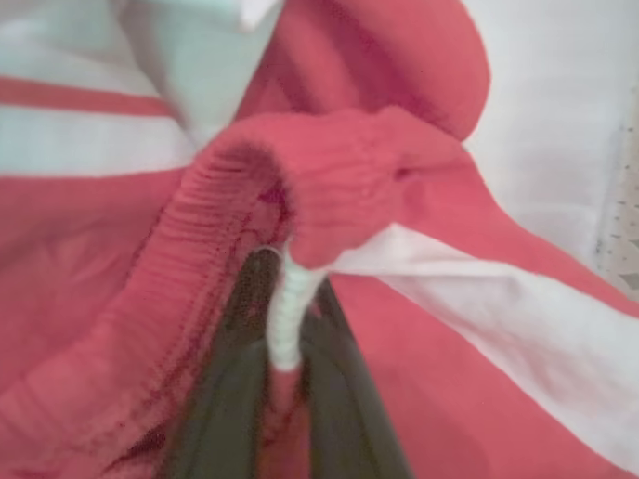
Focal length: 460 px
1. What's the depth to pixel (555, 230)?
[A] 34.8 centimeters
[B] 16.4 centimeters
B
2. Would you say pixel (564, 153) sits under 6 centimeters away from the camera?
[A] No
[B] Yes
A
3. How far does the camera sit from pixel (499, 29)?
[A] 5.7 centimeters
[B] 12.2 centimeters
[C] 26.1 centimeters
B
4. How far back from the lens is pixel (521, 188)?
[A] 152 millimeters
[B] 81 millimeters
A
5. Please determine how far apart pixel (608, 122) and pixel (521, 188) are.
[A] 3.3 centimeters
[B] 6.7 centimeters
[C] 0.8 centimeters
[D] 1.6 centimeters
A
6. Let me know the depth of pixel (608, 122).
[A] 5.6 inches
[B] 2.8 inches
A
